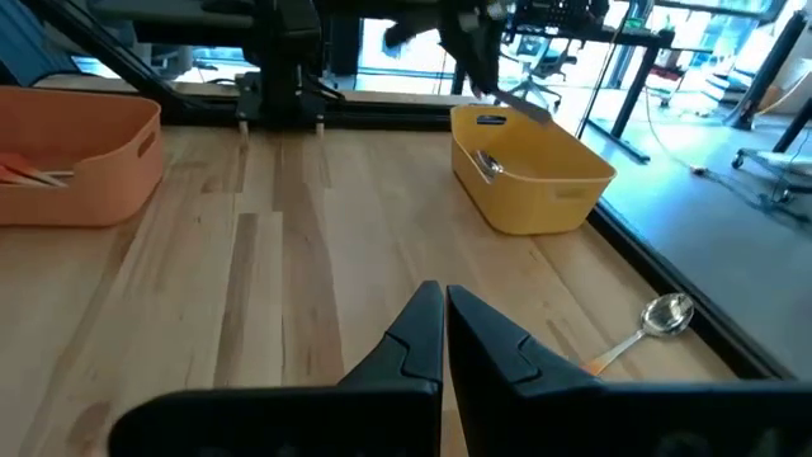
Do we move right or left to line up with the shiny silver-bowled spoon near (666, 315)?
right
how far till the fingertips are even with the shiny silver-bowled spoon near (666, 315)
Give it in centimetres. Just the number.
22.4
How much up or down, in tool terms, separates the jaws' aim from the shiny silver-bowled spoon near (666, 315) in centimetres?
down 14.8
